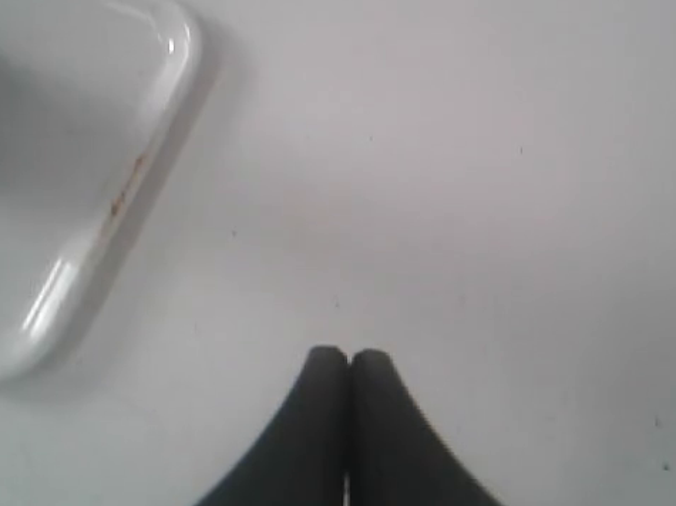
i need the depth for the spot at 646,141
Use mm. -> approx. 345 mm
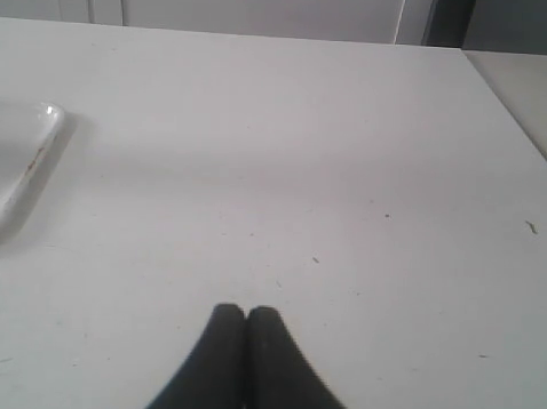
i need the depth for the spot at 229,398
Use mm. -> approx. 82 mm
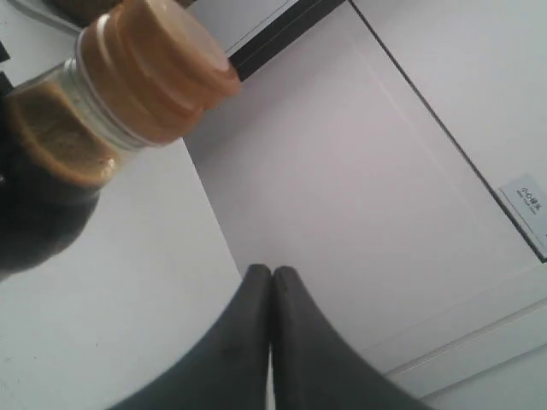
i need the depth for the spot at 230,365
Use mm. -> approx. 70 mm
